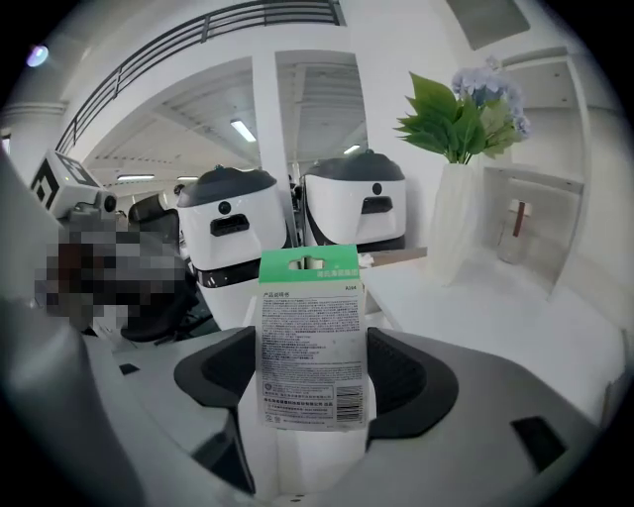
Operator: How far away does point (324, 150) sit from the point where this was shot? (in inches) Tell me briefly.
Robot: The camera sees point (324, 150) at a depth of 172.6 inches.
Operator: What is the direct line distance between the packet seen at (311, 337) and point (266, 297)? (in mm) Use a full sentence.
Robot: The straight-line distance between the packet seen at (311, 337) and point (266, 297) is 36 millimetres.
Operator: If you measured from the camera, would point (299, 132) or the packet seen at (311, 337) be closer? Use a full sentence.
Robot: Between point (299, 132) and the packet seen at (311, 337), the one more in the foreground is the packet seen at (311, 337).
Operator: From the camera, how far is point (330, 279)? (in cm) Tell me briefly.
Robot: The z-distance from the camera to point (330, 279) is 8.9 centimetres.
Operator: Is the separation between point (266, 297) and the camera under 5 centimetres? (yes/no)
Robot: No
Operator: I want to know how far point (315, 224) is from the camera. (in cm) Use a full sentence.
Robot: Relative to the camera, point (315, 224) sits at a depth of 75.2 centimetres.
